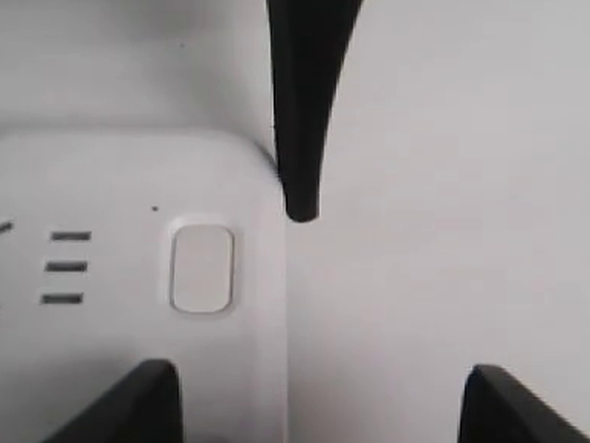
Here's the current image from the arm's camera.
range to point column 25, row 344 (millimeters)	132
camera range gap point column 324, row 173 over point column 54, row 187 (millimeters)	35
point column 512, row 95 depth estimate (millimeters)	191
